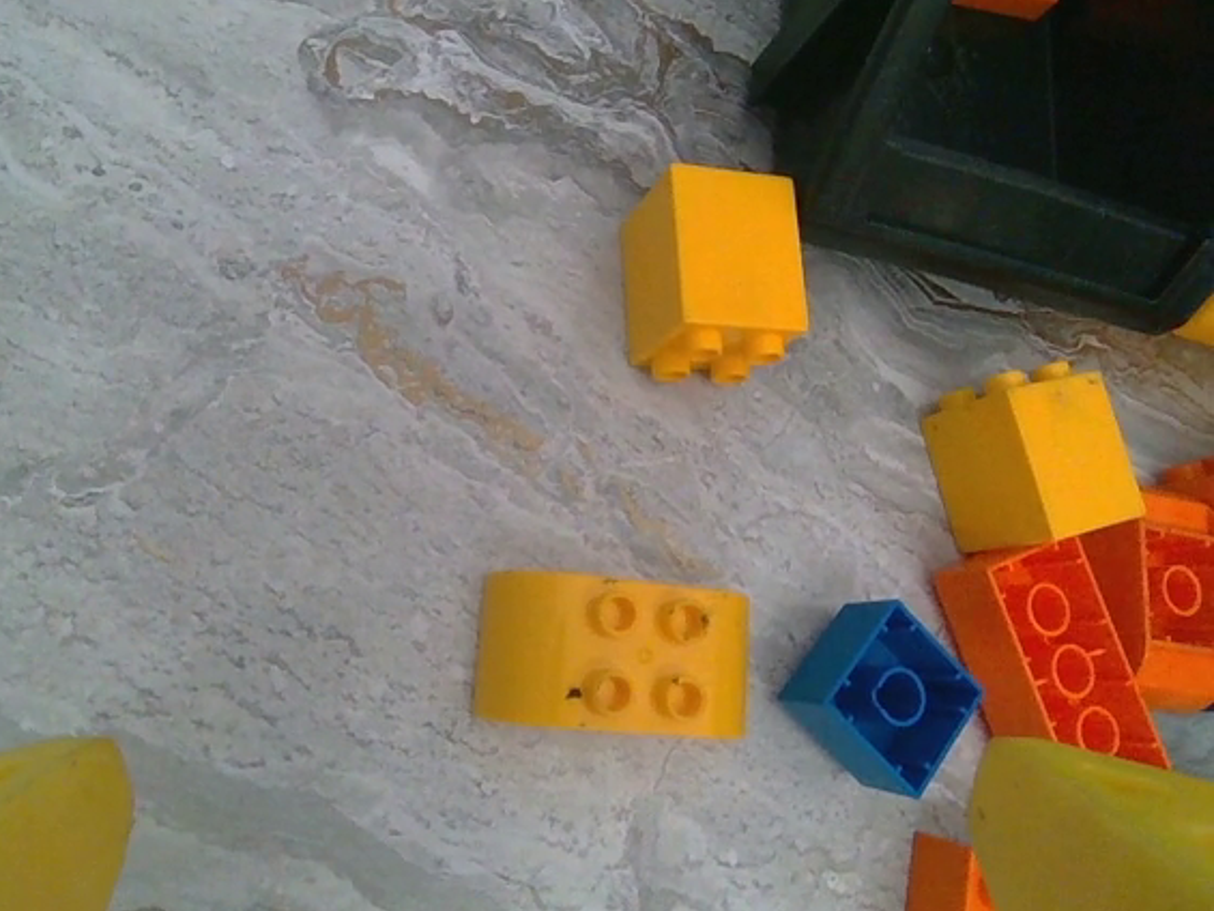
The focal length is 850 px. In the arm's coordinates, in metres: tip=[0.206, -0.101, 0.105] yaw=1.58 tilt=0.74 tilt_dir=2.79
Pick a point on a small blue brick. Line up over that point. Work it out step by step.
Small blue brick: pixel (882, 692)
Going straight down, the gripper lands at: (416, 734)
Offset right in the image ≈ 0.107 m
Offset up in the image ≈ 0.008 m
Image right, in the arm's axes = (cos(yaw), sin(yaw)) = (cos(1.58), sin(1.58)) = (-0.009, 1.000)
Image up, in the arm's axes = (-sin(yaw), cos(yaw)) = (-1.000, -0.009)
Move = offset right × image right + offset up × image up = 0.107 × (-0.009, 1.000) + 0.008 × (-1.000, -0.009) = (-0.009, 0.107) m
Goal = tip + move = (0.206, -0.101) + (-0.009, 0.107) = (0.197, 0.006) m
Length of the move = √((-0.009)² + 0.107²) = 0.107 m
Lined up before moving (within 0.02 m)? 0.107 ≥ 0.02, so no
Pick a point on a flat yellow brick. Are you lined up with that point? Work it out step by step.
Flat yellow brick: pixel (613, 652)
Going straight down, the gripper lands at: (416, 734)
Offset right in the image ≈ 0.038 m
Offset up in the image ≈ 0.018 m
Image right, in the arm's axes = (cos(yaw), sin(yaw)) = (cos(1.58), sin(1.58)) = (-0.009, 1.000)
Image up, in the arm's axes = (-sin(yaw), cos(yaw)) = (-1.000, -0.009)
Move = offset right × image right + offset up × image up = 0.038 × (-0.009, 1.000) + 0.018 × (-1.000, -0.009) = (-0.018, 0.038) m
Goal = tip + move = (0.206, -0.101) + (-0.018, 0.038) = (0.188, -0.063) m
Length of the move = √((-0.018)² + 0.038²) = 0.042 m
Lined up (within 0.02 m)? 0.042 ≥ 0.02, so no
